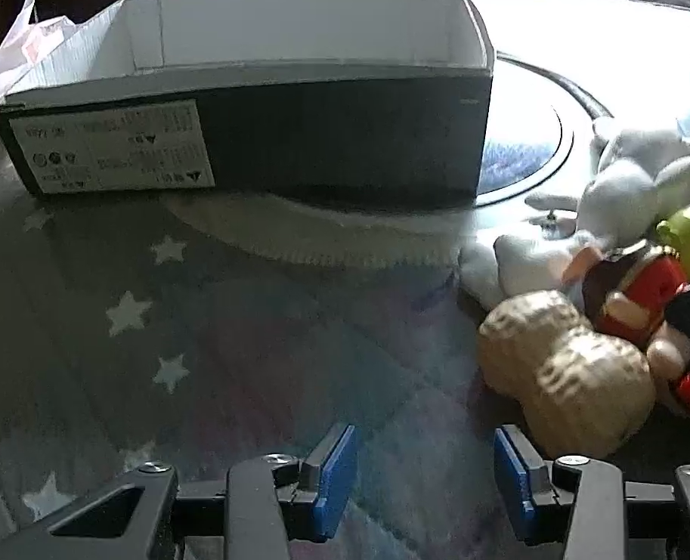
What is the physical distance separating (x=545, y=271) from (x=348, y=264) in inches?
3.59

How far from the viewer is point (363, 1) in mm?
398

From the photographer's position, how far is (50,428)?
0.202 metres

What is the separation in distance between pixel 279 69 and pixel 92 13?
2376mm

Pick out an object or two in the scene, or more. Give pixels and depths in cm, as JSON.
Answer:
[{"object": "peanut toy", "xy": [567, 375], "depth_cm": 16.0}, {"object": "quilted table cover", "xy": [46, 337], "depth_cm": 23.7}]

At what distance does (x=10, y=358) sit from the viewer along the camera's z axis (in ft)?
0.751

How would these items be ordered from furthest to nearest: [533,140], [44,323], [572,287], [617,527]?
[533,140], [44,323], [572,287], [617,527]

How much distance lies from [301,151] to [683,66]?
0.404 m

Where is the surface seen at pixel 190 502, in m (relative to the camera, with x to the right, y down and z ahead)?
(-0.029, 0.039, 0.094)

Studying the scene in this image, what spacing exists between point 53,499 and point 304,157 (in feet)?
0.659

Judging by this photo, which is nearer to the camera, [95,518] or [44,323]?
[95,518]

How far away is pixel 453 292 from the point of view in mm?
241

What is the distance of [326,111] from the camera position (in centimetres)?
26.6

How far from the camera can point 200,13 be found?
0.410 metres

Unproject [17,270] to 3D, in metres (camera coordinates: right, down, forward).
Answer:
(-0.183, -0.007, 0.273)

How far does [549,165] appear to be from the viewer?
318mm

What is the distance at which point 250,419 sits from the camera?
0.202 meters

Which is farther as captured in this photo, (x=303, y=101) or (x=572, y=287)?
(x=303, y=101)
